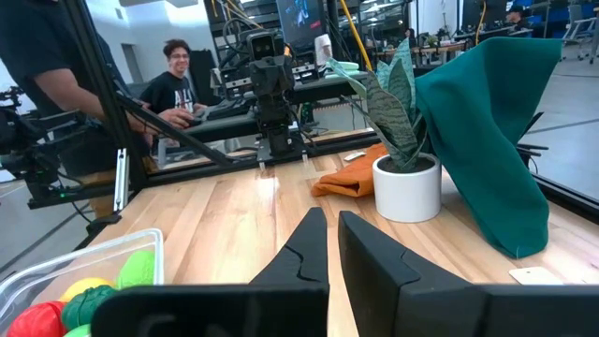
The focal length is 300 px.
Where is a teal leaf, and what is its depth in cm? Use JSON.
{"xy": [338, 68], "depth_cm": 41.3}
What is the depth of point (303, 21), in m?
1.094
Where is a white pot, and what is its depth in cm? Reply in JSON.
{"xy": [406, 192], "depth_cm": 41.6}
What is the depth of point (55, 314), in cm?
30.0
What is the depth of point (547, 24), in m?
4.119
